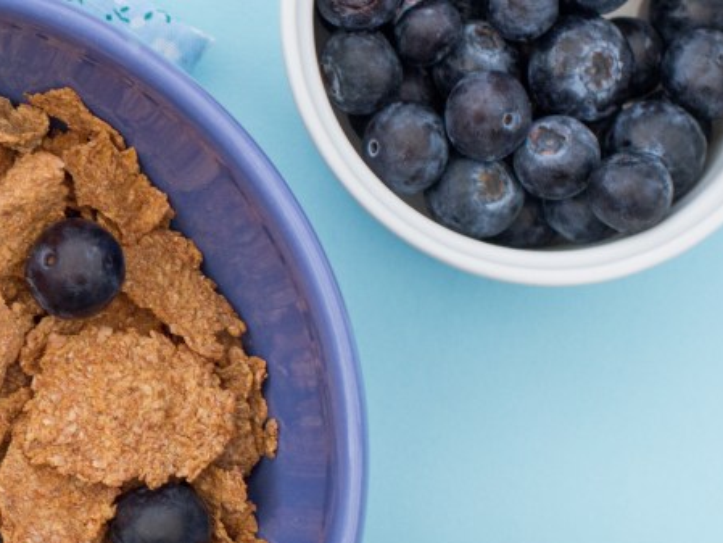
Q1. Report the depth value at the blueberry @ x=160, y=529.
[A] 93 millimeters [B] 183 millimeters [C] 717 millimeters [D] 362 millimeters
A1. D

